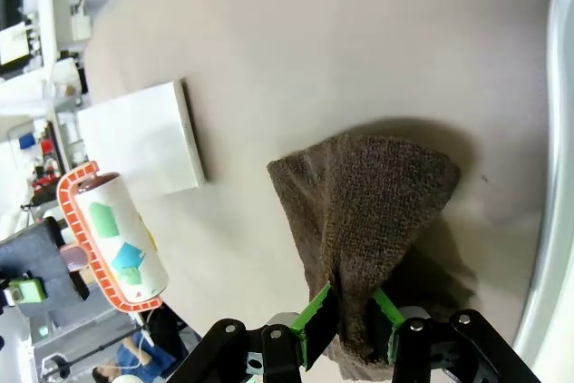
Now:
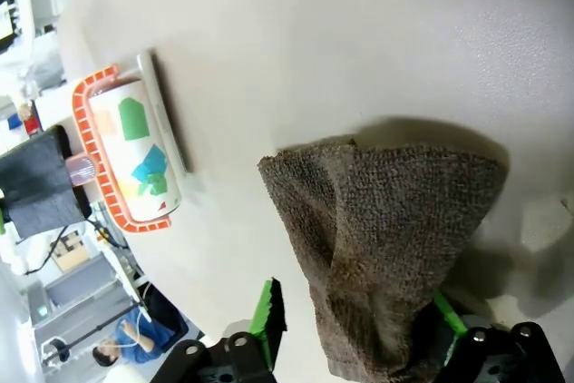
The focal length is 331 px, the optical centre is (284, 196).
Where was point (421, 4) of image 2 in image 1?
[375, 47]
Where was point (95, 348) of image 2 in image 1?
[95, 369]
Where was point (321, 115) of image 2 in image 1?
[312, 127]
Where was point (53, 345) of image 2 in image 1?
[54, 361]
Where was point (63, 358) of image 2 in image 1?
[63, 375]
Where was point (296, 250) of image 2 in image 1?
[294, 234]
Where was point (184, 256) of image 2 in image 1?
[196, 261]
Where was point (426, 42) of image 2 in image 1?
[379, 73]
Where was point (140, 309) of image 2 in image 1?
[142, 333]
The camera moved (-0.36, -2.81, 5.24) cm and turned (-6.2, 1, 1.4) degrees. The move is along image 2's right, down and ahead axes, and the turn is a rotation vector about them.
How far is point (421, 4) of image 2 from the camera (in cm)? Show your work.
Same point in image 1: (375, 47)
Lens distortion: too large to triangulate
Estimated depth ~ 8.7 cm
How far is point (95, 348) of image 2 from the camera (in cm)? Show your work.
Same point in image 1: (95, 369)
Lens distortion: too large to triangulate
Estimated depth ~ 226.6 cm
